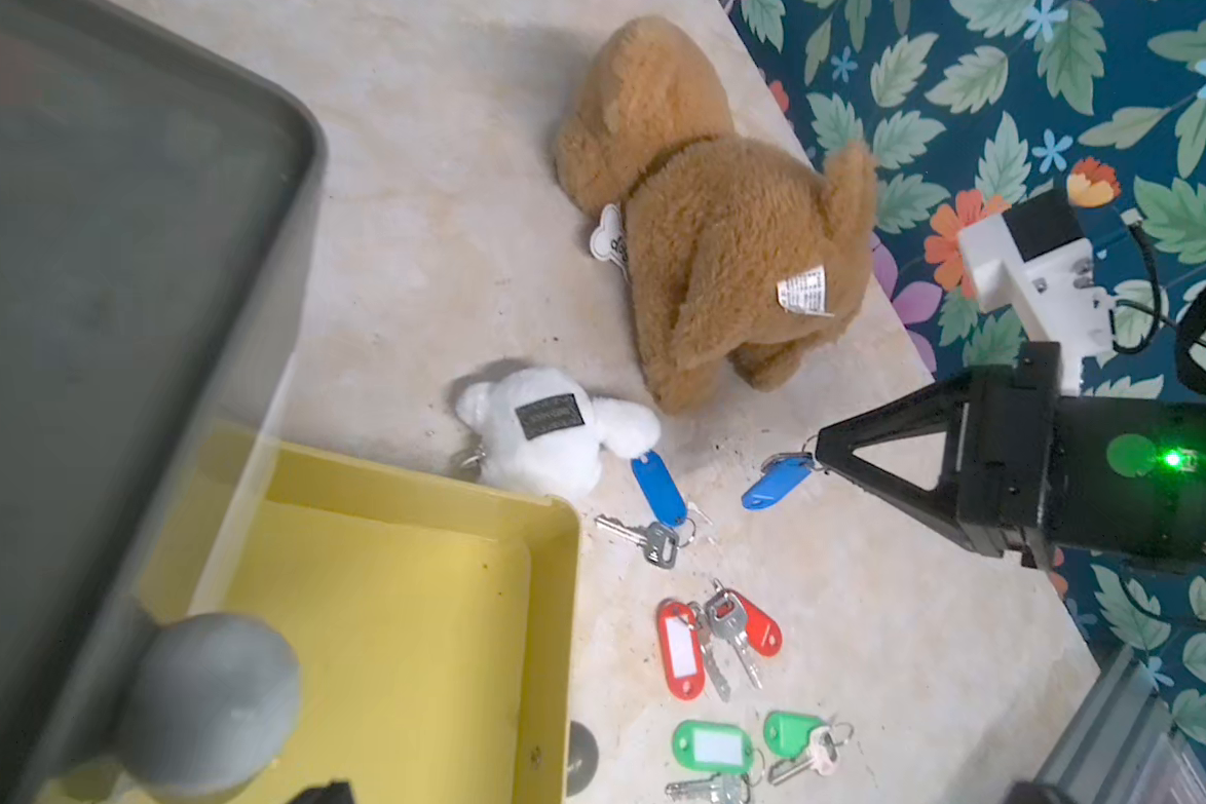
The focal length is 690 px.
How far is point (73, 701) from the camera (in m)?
0.089
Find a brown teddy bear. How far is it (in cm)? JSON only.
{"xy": [735, 218], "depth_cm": 37.1}
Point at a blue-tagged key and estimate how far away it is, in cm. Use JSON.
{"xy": [652, 474], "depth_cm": 41.6}
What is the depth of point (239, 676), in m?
0.119
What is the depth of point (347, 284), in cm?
36.2
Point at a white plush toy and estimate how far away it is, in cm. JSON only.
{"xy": [542, 428], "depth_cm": 34.5}
